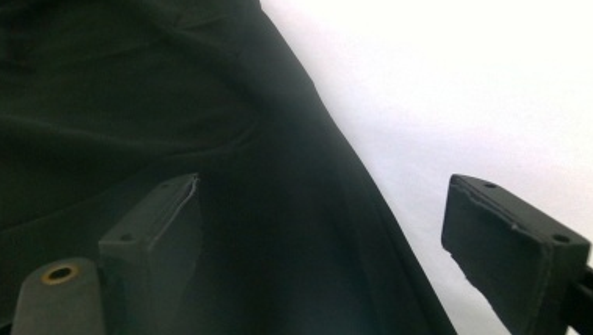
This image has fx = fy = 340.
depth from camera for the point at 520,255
0.070 m
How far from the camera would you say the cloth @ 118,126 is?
0.189 m
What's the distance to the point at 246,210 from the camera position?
0.153 m
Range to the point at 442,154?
0.163 m
